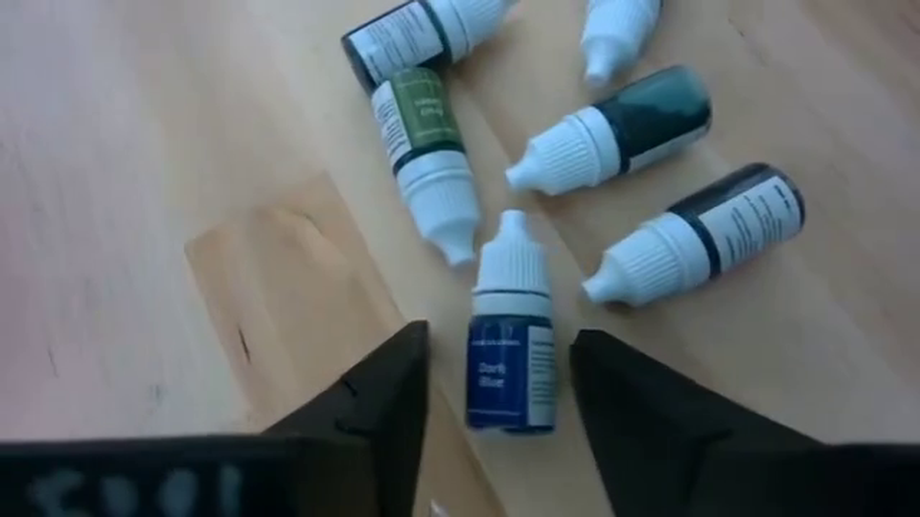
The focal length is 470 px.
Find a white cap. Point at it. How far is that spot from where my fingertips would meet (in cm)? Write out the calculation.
Where the fingertips would meet: at (506, 344), depth ~ 11.0 cm
White cap: at (436, 177), depth ~ 10.4 cm
Forward = object depth - fingertip depth = 10.4 - 11.0 = -0.6 cm
Right of the fingertips ~ -1.6 cm
Down from the fingertips ~ -3.8 cm
Straight-line distance = sqrt(forward**2 + right**2 + down**2) = sqrt((-0.6)**2 + (-1.6)**2 + (-3.8)**2) = 4.2 cm
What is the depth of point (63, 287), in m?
0.12
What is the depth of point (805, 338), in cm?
10.4
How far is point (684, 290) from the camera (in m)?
0.10
